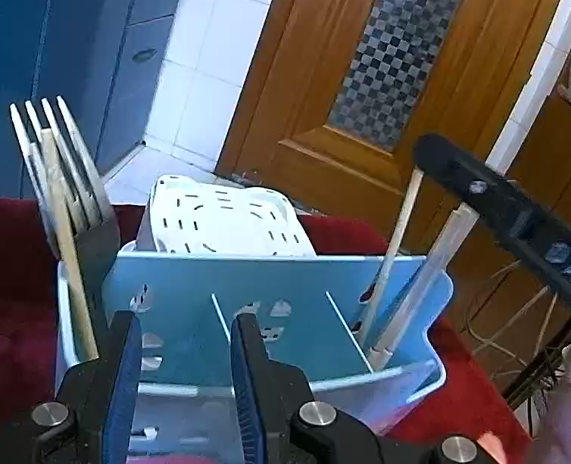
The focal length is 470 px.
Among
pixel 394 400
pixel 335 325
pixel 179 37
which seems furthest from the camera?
pixel 179 37

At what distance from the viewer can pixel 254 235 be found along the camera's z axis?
1.025 ft

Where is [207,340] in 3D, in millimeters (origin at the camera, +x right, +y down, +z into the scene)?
(-35, 50, 209)

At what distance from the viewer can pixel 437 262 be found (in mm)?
245

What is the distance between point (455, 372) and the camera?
0.412 metres

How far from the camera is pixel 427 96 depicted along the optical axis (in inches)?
57.37

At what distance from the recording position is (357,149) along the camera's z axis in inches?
62.61

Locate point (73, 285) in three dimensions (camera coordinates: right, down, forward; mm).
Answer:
(-70, 19, 144)

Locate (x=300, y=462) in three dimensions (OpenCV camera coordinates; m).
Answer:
(0.004, 0.039, 0.073)

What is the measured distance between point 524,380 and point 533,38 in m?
1.190

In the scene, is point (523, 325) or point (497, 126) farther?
point (497, 126)

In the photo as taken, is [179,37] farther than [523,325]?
Yes

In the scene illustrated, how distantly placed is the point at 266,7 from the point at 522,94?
911mm

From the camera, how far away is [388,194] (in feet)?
5.387

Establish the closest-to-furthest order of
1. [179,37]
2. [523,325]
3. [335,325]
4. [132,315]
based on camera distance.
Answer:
1. [132,315]
2. [335,325]
3. [523,325]
4. [179,37]

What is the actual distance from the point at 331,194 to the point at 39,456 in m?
1.636

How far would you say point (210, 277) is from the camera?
7.61 inches

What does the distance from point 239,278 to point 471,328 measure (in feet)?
4.195

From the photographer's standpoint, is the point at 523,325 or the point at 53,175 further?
the point at 523,325

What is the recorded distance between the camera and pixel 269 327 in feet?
0.752

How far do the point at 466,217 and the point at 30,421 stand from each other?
226 millimetres

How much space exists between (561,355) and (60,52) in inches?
40.03

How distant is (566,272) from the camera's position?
123 mm
